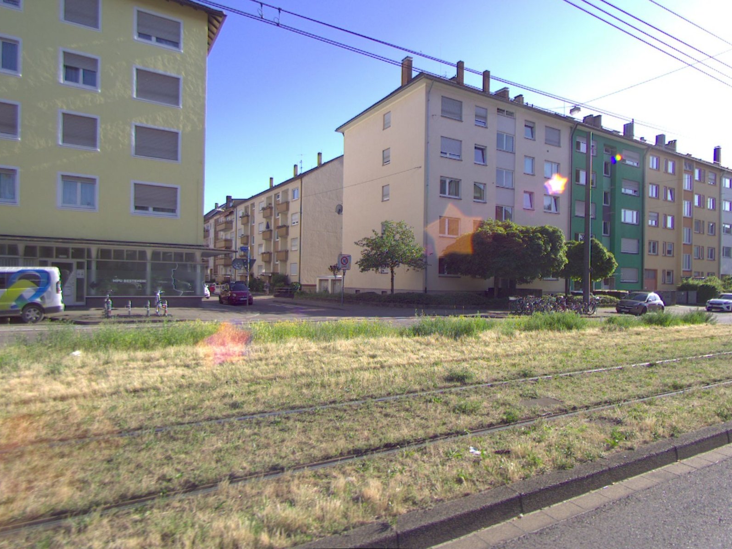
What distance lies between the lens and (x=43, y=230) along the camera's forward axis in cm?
2070

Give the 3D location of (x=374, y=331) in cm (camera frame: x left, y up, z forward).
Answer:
(-22, -137, 1121)

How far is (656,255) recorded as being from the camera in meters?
48.2

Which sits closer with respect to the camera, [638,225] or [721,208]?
[638,225]

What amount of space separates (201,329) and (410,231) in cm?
2224

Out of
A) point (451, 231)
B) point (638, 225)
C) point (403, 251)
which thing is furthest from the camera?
point (638, 225)

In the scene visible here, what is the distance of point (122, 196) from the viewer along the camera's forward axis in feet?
73.3

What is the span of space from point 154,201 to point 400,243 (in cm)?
1411

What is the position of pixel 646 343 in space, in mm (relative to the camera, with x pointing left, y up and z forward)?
(-6981, -1651, 11252)

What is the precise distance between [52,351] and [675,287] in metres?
55.5

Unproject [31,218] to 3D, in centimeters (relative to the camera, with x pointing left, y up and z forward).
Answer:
(1524, 242, 2046)

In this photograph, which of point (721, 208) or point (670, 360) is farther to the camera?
point (721, 208)

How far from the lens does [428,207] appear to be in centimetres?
3230

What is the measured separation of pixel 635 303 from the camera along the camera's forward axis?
29.6 m

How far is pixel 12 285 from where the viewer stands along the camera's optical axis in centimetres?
1650

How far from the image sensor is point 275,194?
58.2 metres

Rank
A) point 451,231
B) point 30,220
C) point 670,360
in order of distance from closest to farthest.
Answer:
point 670,360
point 30,220
point 451,231

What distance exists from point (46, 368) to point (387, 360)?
5.35 m

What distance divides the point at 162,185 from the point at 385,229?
13.8 m

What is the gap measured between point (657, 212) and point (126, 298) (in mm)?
50643

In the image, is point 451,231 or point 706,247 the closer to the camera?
point 451,231

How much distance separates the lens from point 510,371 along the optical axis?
737 cm

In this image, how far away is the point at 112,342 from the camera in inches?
329
